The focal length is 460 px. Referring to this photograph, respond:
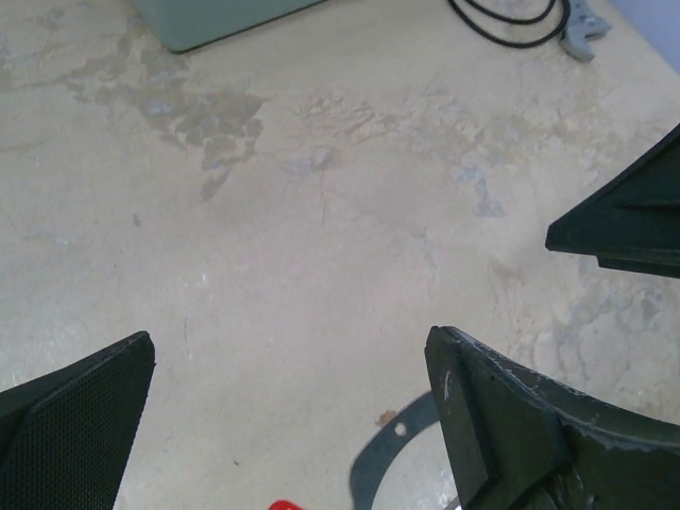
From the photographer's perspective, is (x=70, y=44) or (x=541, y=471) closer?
(x=541, y=471)

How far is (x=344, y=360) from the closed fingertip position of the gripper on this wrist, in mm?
197

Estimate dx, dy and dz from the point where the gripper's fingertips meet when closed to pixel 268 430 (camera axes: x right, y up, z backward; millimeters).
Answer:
(-35, -94, -159)

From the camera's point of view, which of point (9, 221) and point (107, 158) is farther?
point (107, 158)

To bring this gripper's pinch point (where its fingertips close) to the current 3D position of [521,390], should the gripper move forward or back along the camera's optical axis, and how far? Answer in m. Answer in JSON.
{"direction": "back", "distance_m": 0.053}

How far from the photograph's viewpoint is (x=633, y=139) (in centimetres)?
50.2

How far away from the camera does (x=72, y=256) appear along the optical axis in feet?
1.053

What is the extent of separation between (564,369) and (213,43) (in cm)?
42.3

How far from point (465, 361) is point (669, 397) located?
37.5 cm

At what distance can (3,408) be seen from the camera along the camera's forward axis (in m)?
0.078

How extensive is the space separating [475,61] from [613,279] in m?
0.262

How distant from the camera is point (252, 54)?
430mm

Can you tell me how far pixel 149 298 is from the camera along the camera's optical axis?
0.322 m

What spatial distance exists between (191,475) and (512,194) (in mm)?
355

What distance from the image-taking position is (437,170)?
425 mm

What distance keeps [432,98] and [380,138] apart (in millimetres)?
81

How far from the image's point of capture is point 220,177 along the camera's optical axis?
0.372 metres

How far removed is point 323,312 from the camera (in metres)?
0.347

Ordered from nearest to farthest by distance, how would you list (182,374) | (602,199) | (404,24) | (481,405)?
1. (481,405)
2. (602,199)
3. (182,374)
4. (404,24)

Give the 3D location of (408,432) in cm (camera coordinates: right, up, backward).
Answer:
(4.9, -12.7, -32.7)

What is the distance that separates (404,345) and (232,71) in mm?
288

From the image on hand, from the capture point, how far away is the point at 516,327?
380 mm

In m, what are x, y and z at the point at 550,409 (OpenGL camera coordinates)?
(0.039, -0.028, -0.084)

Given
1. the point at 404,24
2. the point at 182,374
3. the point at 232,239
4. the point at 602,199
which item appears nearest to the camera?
the point at 602,199

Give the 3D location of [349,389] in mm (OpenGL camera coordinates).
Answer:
(6, -97, -330)

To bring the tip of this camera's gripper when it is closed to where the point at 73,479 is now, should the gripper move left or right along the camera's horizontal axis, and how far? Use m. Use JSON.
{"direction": "left", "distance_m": 0.041}

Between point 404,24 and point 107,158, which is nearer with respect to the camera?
point 107,158
